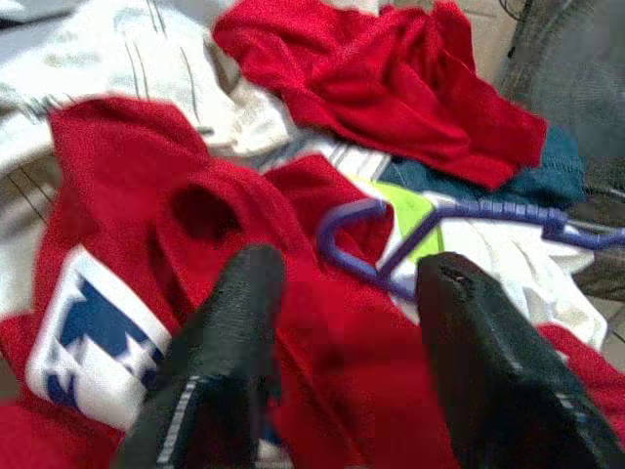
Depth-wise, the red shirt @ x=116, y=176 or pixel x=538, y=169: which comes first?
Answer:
The red shirt @ x=116, y=176.
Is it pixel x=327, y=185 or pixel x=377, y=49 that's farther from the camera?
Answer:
Pixel x=377, y=49.
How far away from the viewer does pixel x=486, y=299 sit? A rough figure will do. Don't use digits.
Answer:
Seven centimetres.
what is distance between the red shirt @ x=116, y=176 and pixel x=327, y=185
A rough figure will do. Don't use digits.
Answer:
Ten centimetres.
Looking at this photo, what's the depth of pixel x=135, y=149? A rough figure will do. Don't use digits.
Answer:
Fifteen centimetres.
